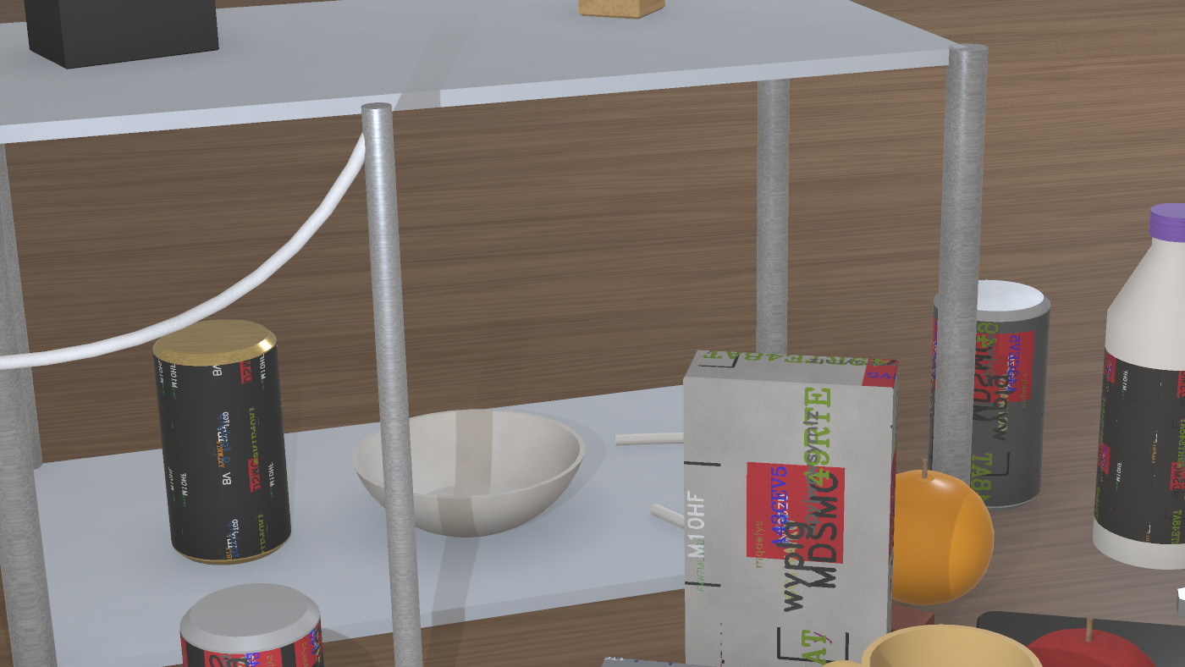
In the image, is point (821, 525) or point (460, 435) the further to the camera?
point (460, 435)

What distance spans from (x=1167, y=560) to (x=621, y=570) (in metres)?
0.29

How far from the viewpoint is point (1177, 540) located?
1078mm

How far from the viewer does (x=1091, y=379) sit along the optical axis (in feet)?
4.46

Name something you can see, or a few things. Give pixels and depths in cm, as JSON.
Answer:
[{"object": "bowl", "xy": [478, 468], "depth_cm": 118.9}]

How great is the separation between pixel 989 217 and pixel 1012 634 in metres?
0.80

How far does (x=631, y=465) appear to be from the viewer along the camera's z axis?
1216 mm

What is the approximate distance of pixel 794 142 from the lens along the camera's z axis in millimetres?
2019

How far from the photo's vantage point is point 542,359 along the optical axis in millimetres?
1424

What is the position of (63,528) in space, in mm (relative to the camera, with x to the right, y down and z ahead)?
(-302, 111, 1146)

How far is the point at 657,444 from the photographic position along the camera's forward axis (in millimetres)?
1246

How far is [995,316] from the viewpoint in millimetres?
1119

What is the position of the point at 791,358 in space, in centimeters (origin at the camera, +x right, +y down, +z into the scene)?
(9.2, 1.2, 92.8)

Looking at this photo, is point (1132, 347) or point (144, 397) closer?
point (1132, 347)

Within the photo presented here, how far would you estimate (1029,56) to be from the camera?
94.62 inches

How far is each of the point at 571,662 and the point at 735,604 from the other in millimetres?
105

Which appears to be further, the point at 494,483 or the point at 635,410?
the point at 635,410

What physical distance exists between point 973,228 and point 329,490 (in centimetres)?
41.0
